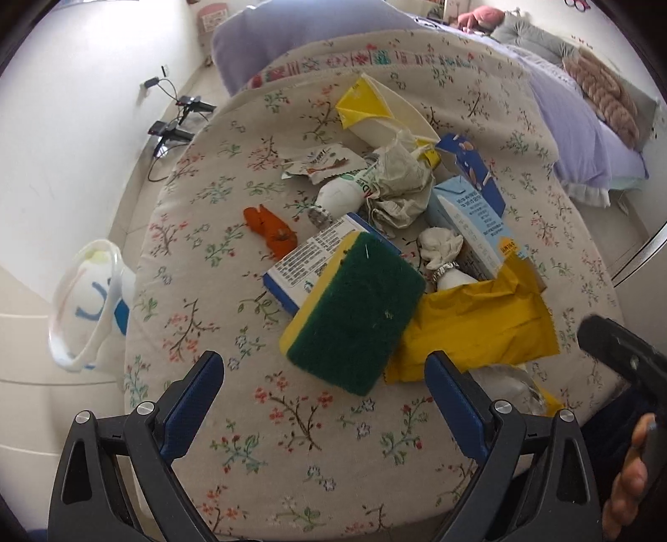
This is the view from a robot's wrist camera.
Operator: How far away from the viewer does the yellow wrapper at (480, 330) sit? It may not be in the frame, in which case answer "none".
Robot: 14.8 centimeters
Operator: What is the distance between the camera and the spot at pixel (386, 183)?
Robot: 21.3 centimeters
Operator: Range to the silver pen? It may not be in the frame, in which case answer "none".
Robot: none
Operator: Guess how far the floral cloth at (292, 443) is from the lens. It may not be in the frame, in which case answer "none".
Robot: 15.0 centimeters
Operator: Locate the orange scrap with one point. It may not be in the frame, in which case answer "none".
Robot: (271, 229)
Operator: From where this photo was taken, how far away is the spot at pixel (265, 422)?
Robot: 15.7 centimeters
